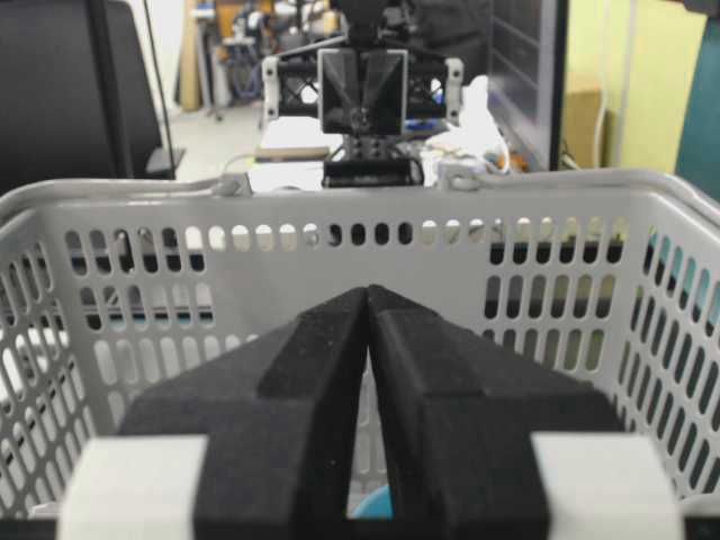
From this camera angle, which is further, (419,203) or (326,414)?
(419,203)

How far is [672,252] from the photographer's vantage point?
37.3 centimetres

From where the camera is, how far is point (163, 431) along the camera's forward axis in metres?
0.080

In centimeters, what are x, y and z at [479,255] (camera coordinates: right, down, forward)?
(6.9, -1.4, 40.7)

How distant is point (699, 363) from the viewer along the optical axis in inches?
12.89

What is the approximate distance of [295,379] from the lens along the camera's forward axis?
93 millimetres

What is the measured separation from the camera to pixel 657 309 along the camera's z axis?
0.385 m

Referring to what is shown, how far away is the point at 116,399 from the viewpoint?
0.417m

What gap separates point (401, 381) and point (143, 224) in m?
0.327

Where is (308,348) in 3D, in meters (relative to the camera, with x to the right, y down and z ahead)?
(-0.007, 0.010, 0.108)

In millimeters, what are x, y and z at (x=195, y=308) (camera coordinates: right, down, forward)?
(-92, 16, 418)

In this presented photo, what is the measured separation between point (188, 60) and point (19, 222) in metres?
3.992

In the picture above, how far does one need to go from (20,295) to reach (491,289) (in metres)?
0.249

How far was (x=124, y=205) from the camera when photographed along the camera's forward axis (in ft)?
1.291

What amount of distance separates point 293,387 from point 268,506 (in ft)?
0.060

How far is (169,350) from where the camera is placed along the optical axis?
411mm

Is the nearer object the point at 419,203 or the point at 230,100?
the point at 419,203

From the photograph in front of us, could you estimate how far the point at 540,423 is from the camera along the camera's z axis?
8.0 centimetres

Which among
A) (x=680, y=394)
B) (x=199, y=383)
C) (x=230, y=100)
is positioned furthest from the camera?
(x=230, y=100)

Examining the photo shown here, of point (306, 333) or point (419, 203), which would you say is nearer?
point (306, 333)

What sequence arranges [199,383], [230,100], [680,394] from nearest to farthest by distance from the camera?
[199,383] → [680,394] → [230,100]

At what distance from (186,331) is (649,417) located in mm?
257

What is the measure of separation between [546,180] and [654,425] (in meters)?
0.142
